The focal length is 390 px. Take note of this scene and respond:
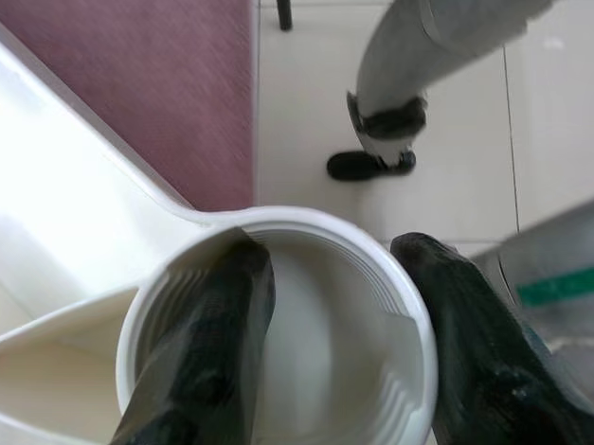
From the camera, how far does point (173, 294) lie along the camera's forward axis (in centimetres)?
8.0

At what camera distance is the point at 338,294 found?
10.9cm

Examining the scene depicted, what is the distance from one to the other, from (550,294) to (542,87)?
2.357ft

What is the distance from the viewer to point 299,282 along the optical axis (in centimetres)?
11.5

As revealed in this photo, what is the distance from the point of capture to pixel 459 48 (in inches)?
12.95

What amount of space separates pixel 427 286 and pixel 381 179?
30.20 inches

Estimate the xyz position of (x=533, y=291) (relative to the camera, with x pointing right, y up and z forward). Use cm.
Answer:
(17.5, -5.1, 28.3)

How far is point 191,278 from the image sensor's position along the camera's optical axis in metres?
0.082

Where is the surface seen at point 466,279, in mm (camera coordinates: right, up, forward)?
(30, -10, 67)

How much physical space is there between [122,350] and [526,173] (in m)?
0.889

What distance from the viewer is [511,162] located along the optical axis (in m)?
0.796

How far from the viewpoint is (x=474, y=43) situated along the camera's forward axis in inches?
12.58

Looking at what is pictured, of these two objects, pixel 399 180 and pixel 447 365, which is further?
pixel 399 180

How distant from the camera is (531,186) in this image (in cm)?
79.0

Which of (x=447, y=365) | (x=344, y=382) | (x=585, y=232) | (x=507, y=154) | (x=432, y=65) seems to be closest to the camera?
(x=447, y=365)

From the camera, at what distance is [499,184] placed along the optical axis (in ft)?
2.605

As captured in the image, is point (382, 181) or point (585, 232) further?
point (382, 181)

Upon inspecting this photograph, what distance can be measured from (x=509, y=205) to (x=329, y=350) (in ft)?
2.638

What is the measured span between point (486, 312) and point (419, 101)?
0.448m

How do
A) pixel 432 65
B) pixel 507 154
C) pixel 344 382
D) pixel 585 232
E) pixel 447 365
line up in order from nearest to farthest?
pixel 447 365 < pixel 344 382 < pixel 585 232 < pixel 432 65 < pixel 507 154

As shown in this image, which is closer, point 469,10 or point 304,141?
point 469,10

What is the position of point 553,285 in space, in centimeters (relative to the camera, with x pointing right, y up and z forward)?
(17.9, -4.4, 26.7)

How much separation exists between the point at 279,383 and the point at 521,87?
35.90 inches
